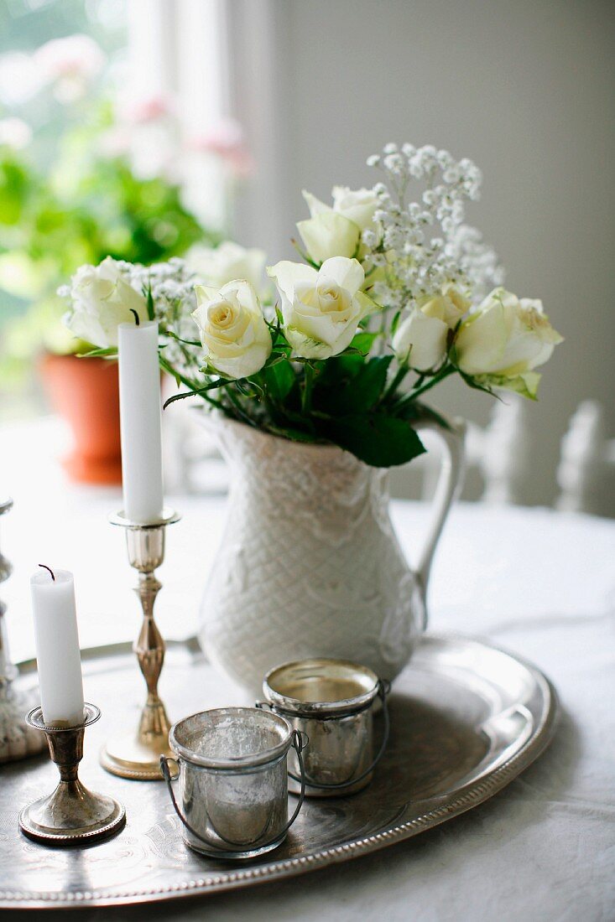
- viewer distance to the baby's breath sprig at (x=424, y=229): 96.2 cm.
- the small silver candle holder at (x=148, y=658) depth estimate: 94.8 cm.
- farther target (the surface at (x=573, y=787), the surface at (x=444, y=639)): The surface at (x=444, y=639).
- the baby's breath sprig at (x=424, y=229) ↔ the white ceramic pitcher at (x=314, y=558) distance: 23.5 cm.
